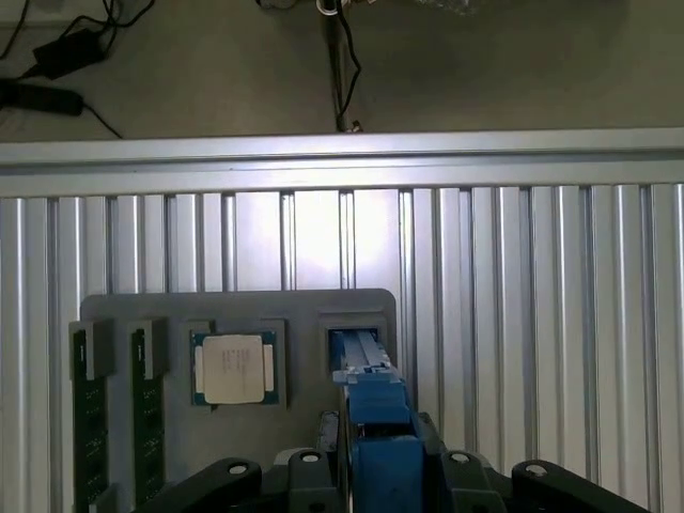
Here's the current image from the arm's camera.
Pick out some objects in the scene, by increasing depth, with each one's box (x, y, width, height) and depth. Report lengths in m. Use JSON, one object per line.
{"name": "green RAM module", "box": [130, 329, 36, 178], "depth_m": 0.252}
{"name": "green RAM module", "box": [72, 329, 37, 184], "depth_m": 0.253}
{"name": "gray plastic tray", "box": [81, 290, 314, 222], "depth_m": 0.268}
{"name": "black power adapter", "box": [33, 29, 73, 50], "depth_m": 1.115}

